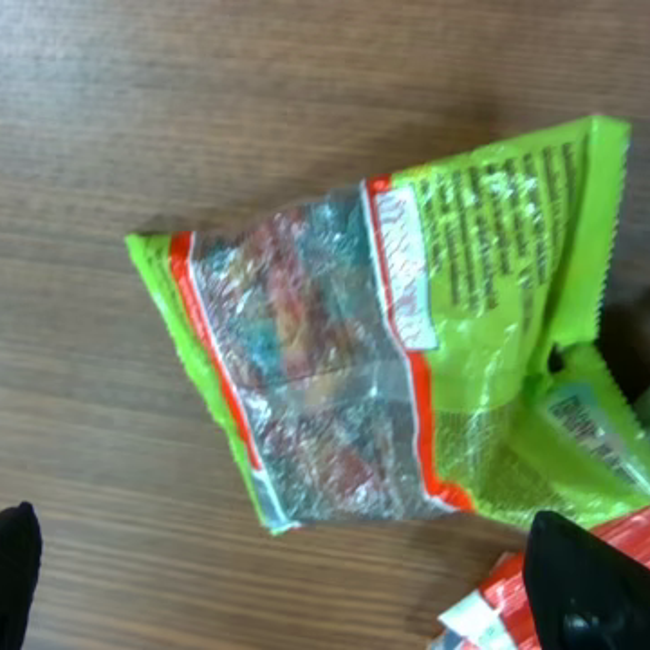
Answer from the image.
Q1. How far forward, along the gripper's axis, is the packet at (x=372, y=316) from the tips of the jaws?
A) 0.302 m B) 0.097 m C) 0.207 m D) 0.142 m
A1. B

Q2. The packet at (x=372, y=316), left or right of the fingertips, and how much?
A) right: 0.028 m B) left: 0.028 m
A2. A

